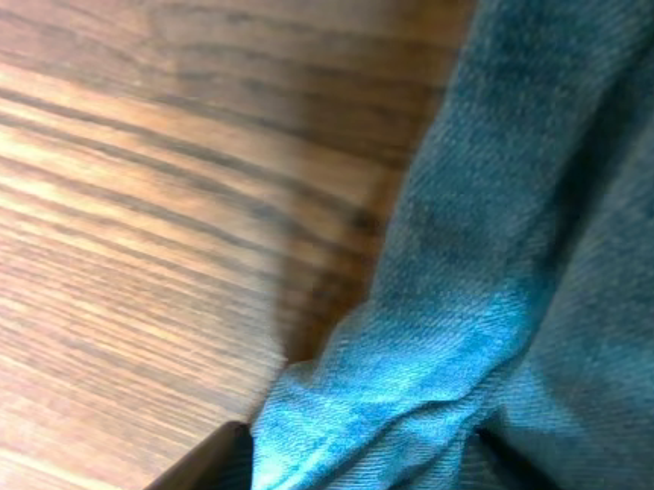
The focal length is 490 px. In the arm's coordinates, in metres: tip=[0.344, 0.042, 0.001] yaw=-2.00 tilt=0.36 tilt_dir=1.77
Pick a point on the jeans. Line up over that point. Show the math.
Jeans: pixel (598, 319)
Where the gripper would land: (361, 438)
Offset right in the picture ≈ 0.032 m
Offset up in the picture ≈ 0.041 m
Picture right, in the arm's axes = (cos(yaw), sin(yaw)) = (cos(-2.00), sin(-2.00)) = (-0.416, -0.909)
Picture up, in the arm's axes = (-sin(yaw), cos(yaw)) = (0.909, -0.416)
Move = offset right × picture right + offset up × picture up = 0.032 × (-0.416, -0.909) + 0.041 × (0.909, -0.416) = (0.024, -0.046) m
Target = tip + move = (0.344, 0.042) + (0.024, -0.046) = (0.368, -0.004) m
Distance to move = √(0.024² + (-0.046)²) = 0.052 m
Lined up before moving (within 0.02 m)? 0.052 ≥ 0.02, so no
